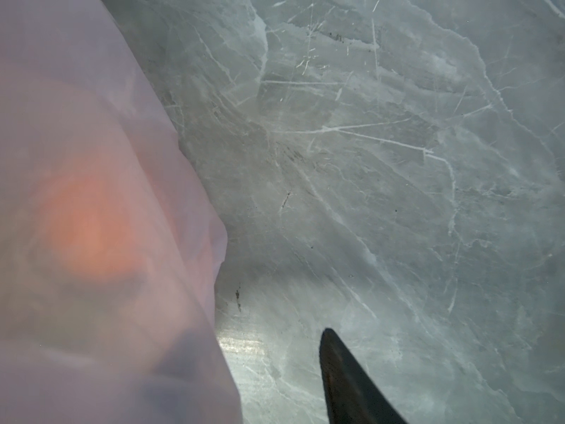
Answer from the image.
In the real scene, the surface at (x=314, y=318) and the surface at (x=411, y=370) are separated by 9.1 centimetres, point to point.
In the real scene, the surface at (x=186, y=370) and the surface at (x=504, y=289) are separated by 26.9 centimetres, point to point.
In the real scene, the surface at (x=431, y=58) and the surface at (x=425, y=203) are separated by 12.1 centimetres, point to point.
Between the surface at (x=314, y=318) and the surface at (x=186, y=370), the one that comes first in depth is the surface at (x=186, y=370).
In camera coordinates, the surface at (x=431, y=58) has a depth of 22.2 centimetres.
